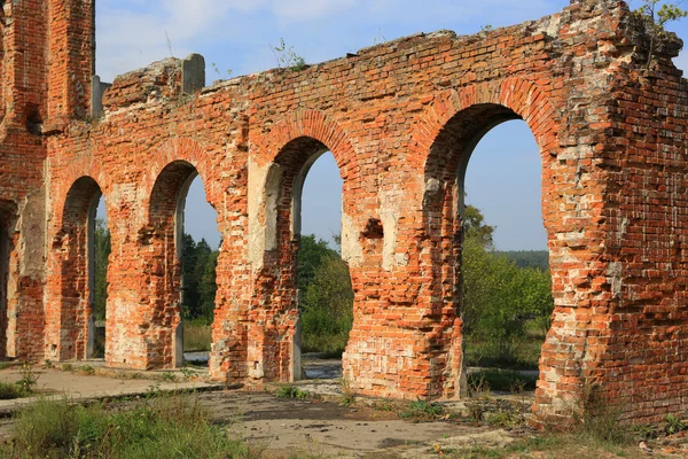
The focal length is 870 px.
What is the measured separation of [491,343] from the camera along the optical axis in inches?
656

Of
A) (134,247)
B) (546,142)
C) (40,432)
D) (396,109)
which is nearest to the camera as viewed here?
(40,432)

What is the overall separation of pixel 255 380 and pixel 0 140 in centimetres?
794

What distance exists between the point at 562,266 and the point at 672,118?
1.91 meters

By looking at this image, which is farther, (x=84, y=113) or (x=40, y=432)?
(x=84, y=113)

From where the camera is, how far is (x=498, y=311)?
2125cm

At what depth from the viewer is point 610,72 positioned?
8.12 meters

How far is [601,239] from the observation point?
317 inches

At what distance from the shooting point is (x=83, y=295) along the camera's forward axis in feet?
54.0

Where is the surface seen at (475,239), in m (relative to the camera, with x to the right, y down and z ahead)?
(3.39, 0.25, 22.41)

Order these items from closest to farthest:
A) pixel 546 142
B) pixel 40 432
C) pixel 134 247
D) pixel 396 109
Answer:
pixel 40 432 < pixel 546 142 < pixel 396 109 < pixel 134 247

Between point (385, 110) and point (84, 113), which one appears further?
point (84, 113)

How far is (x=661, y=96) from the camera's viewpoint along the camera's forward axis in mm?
8555

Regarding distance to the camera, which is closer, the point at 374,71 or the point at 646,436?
the point at 646,436

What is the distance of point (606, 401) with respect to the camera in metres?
7.89

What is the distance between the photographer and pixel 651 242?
8.47 metres

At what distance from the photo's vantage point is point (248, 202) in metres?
12.1

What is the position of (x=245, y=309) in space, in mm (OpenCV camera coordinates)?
(-1359, 1105, 12039)

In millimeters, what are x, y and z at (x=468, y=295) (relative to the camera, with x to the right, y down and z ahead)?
(2557, 1355, 17844)

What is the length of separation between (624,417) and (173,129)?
27.1 feet

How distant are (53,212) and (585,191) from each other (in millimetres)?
11491

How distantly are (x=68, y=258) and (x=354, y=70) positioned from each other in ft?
26.7

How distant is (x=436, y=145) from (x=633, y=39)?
2.44 meters
